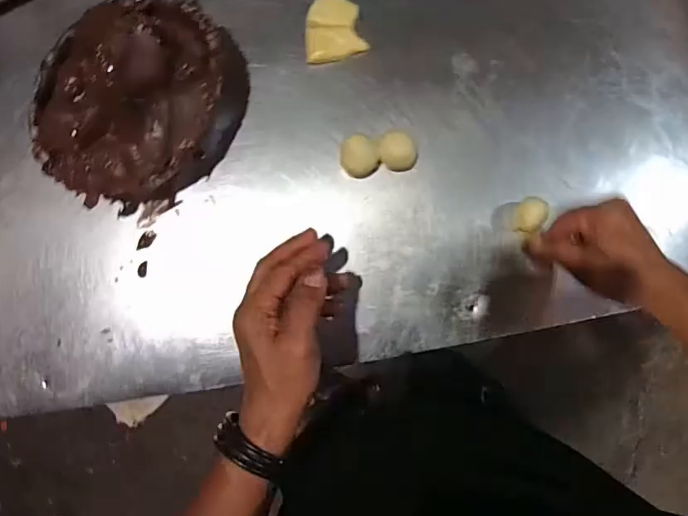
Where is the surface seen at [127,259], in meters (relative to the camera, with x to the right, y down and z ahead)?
(-0.200, -0.002, 0.441)

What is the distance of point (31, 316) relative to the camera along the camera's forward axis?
43.4 cm

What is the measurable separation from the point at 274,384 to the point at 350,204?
18.6 centimetres

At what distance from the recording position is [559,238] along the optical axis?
35.5cm

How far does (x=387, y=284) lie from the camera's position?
44.7 cm

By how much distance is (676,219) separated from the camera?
0.456 metres

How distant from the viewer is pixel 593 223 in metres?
0.353

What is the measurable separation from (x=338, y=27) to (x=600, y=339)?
3.677 feet

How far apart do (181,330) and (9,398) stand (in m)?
0.219

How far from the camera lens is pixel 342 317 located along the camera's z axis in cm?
44.2

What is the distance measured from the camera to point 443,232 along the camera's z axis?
450 mm

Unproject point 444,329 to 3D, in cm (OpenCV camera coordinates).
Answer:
(8.9, 6.4, 44.9)

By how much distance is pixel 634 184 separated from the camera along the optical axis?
0.458 metres

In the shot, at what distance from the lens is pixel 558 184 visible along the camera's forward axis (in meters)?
0.452

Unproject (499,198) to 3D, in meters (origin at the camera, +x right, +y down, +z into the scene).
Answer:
(0.140, -0.056, 0.452)

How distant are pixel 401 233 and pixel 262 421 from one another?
0.686 feet
